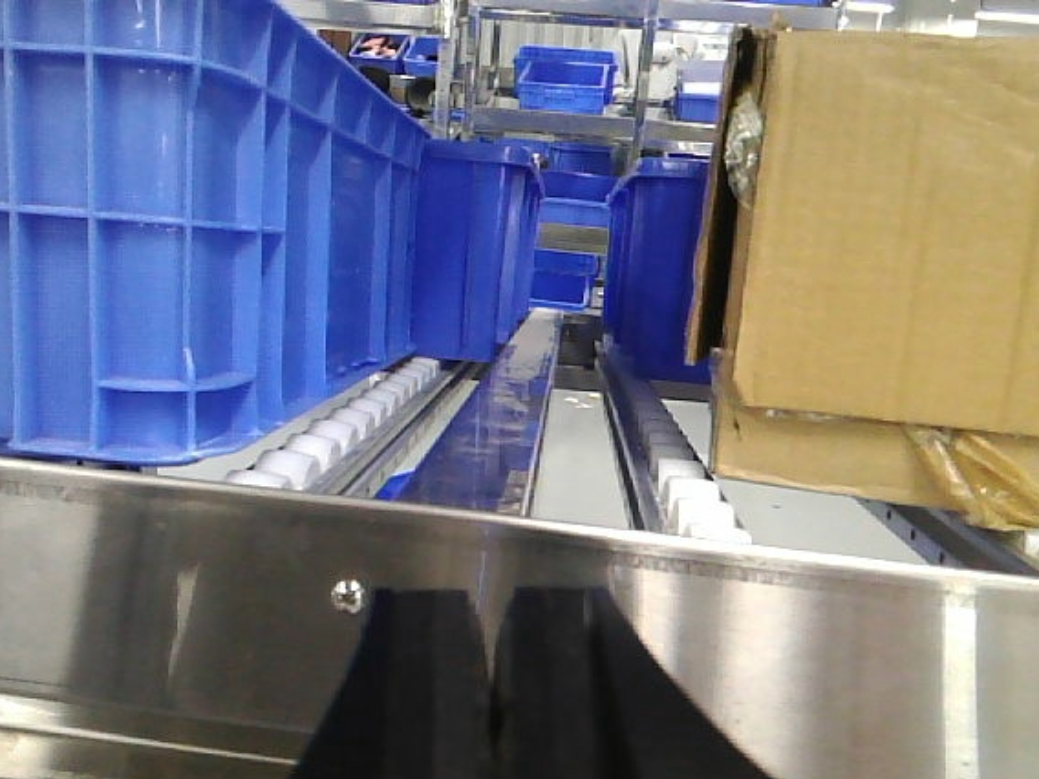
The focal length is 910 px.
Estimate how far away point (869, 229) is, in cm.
38.3
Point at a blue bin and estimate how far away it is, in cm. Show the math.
Location: (659, 202)
Opposite edges: (655, 159), (656, 377)
Span in the image = sqrt((656 - 655)**2 + (377 - 159)**2) = 218 px
Actual span ~ 17.6 cm
Depth = focal length * actual span / span in the image = 910 * 17.6 / 218 = 73.5 cm
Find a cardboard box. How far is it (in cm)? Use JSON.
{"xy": [886, 288], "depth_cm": 38.5}
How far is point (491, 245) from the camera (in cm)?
69.9
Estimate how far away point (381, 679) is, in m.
0.09
